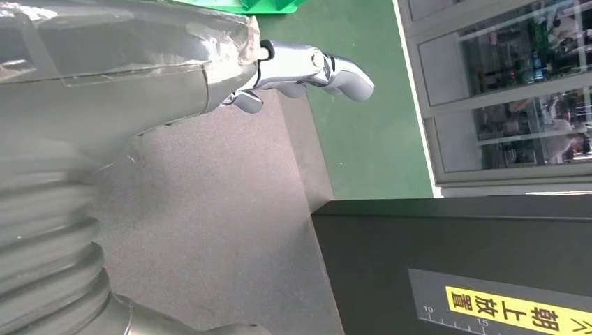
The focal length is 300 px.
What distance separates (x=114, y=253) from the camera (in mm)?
174

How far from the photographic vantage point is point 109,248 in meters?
0.173
